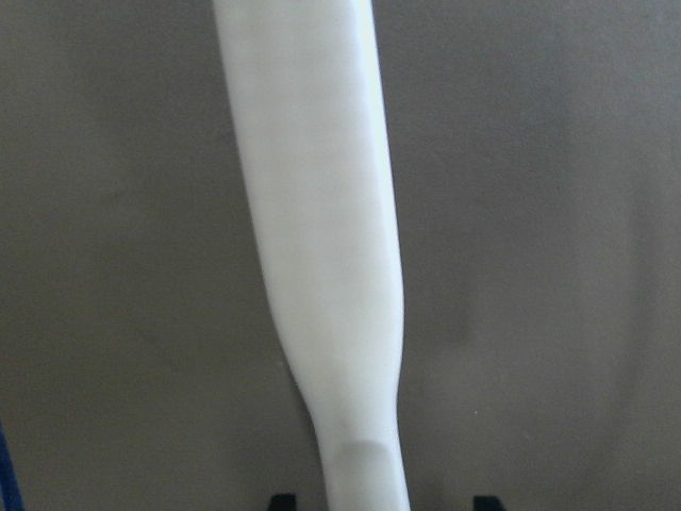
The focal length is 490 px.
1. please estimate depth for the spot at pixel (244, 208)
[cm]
Estimated at 19.0 cm.
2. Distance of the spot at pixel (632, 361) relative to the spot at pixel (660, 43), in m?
Close to 0.127 m.
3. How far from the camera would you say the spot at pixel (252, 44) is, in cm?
It's roughly 15.0 cm from the lens.
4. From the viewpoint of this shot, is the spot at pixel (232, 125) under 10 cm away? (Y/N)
N
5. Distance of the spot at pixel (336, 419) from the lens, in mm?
I'd say 173 mm.
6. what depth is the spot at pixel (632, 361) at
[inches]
That's 8.2 in.
